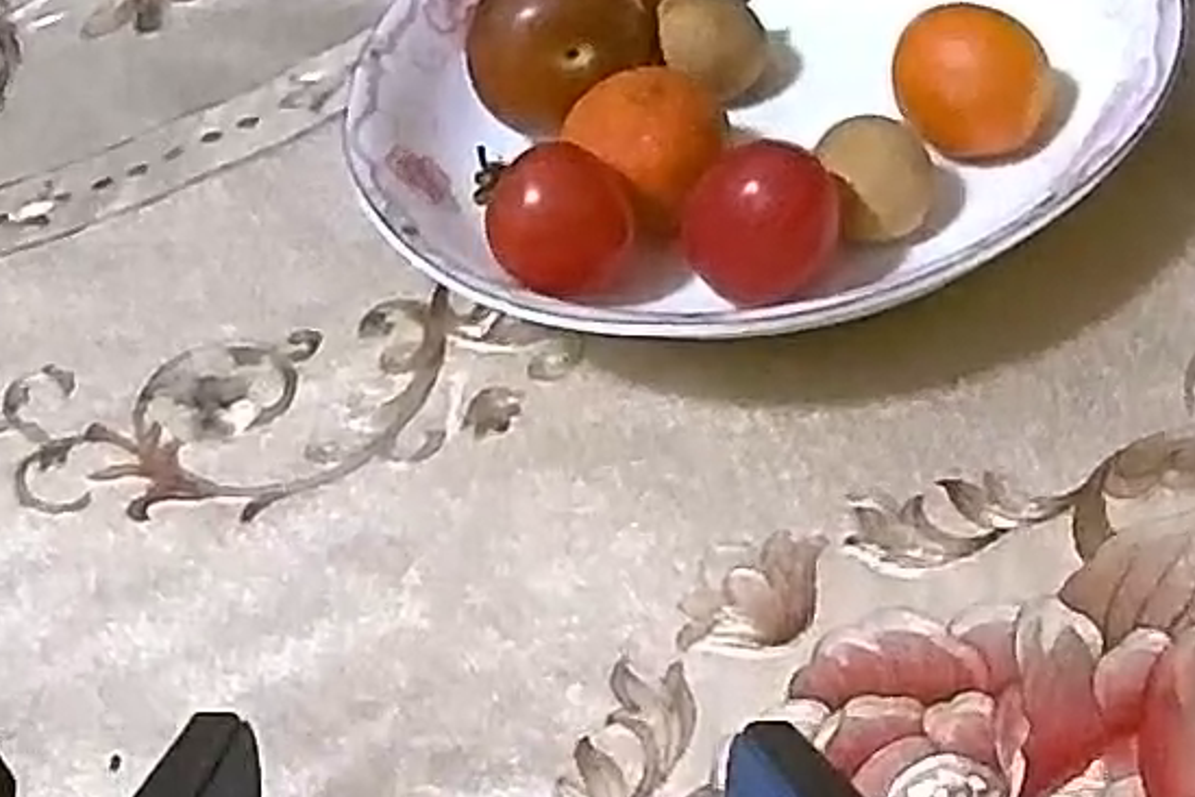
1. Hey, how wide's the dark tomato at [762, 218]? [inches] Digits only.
1.1
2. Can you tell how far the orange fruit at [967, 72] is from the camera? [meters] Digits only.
0.303
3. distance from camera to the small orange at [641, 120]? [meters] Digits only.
0.312
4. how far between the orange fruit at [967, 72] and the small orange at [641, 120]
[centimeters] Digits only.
6.5
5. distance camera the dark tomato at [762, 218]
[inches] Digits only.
11.3
